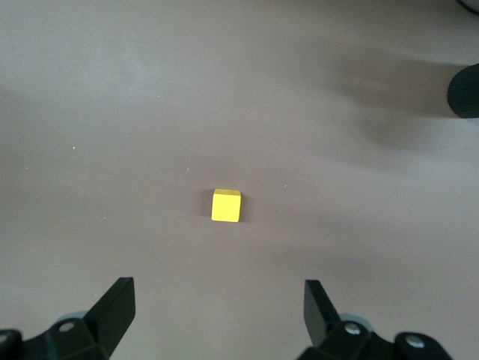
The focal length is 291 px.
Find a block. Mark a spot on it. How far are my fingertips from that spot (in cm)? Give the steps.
Where the fingertips would meet: at (222, 286), depth ~ 16.4 cm
Block: at (226, 206), depth ~ 52.1 cm
Ahead = object depth - fingertip depth = 52.1 - 16.4 = 35.7 cm
Right of the fingertips ~ -1.7 cm
Down from the fingertips ~ -1.4 cm
Distance = sqrt(ahead**2 + right**2 + down**2) = sqrt(35.7**2 + (-1.7)**2 + (-1.4)**2) = 35.8 cm
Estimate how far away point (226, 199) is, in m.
0.520
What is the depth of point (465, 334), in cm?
61.6
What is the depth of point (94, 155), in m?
0.551
